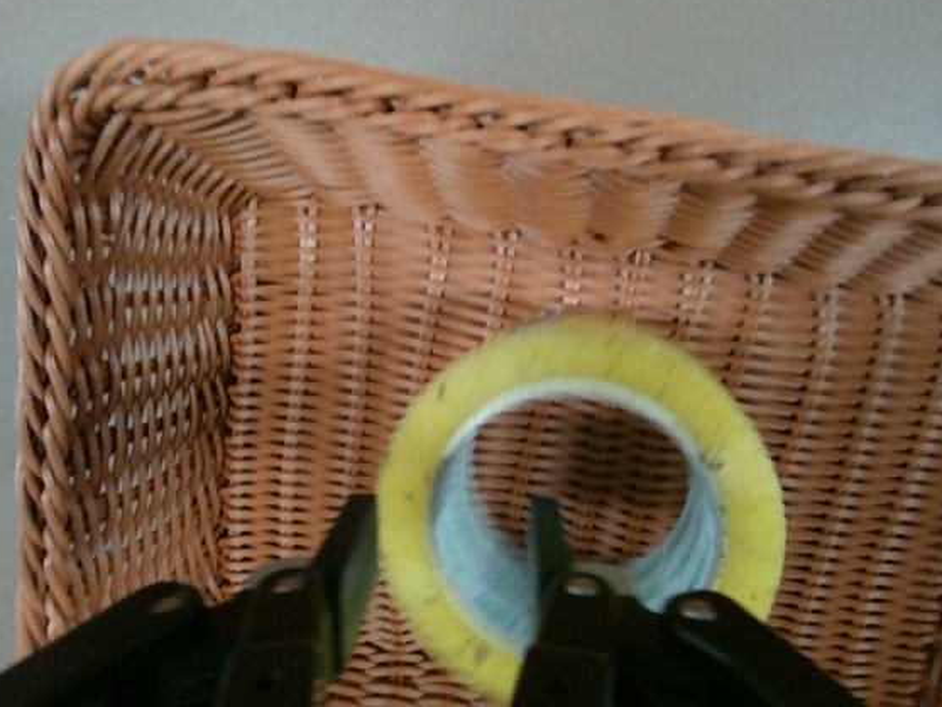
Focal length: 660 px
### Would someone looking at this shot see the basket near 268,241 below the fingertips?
no

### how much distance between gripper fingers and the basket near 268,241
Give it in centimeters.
12.8

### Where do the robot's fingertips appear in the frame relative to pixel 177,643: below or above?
above

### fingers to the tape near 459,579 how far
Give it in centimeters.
2.0

